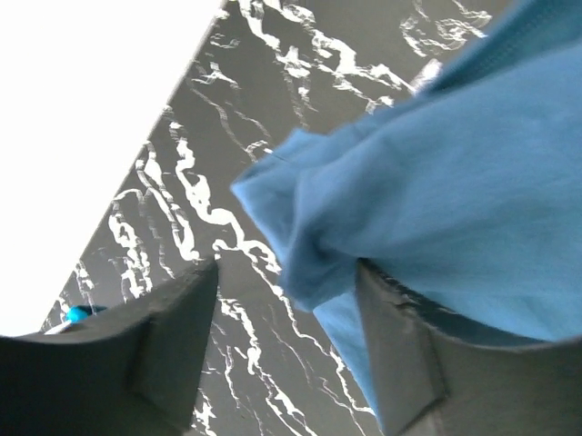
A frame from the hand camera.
Tell me the distance from the viewpoint to the point at x=33, y=316. No need to be exact. Reply in plain English. -> The point at x=33, y=316 sits 17 in from the camera.
Tell me the distance from the viewpoint to the teal shirt located at x=436, y=182. No need to be exact. Reply in plain English. -> The teal shirt located at x=436, y=182 sits 5 in from the camera.
Tell me the distance from the viewpoint to the point at x=56, y=182. No need to be exact. Reply in plain English. -> The point at x=56, y=182 sits 11 in from the camera.
Tell me the distance from the viewpoint to the point at x=170, y=258. No need to be exact. Reply in plain English. -> The point at x=170, y=258 sits 12 in from the camera.
Tell me the distance from the viewpoint to the point at x=541, y=15. No need to be exact. Reply in plain English. -> The point at x=541, y=15 sits 6 in from the camera.
Tell me the distance from the viewpoint to the point at x=126, y=113. No need to be exact. Reply in plain English. -> The point at x=126, y=113 sits 11 in from the camera.
Who's closer to the camera, the point at x=297, y=365 or the point at x=334, y=143? Reply in plain English. -> Checking the point at x=297, y=365 against the point at x=334, y=143, the one with less depth is the point at x=334, y=143.
